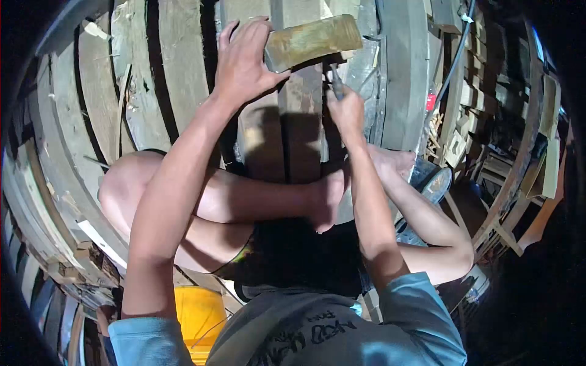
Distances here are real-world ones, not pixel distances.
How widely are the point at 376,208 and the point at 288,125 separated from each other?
0.22m

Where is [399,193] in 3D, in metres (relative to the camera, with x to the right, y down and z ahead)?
(0.279, 0.016, 0.425)

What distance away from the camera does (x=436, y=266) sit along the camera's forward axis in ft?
1.07

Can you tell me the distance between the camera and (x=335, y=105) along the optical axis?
13.66 inches

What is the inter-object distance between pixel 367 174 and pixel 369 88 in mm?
311

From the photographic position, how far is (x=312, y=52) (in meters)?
0.22

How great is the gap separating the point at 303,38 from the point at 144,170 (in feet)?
0.93

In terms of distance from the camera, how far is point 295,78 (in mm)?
281

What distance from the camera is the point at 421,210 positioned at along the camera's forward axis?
393 millimetres

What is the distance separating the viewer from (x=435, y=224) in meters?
0.37

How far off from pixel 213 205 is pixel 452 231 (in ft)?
1.81

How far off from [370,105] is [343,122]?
240 millimetres

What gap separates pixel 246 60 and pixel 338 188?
31.2cm

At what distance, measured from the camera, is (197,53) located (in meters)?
0.20

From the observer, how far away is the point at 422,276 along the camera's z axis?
8.41 inches

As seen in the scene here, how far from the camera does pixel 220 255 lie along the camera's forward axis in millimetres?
284

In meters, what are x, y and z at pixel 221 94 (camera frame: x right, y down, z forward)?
(-0.094, -0.126, 0.222)

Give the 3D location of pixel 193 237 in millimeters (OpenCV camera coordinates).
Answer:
(-147, 76, 249)
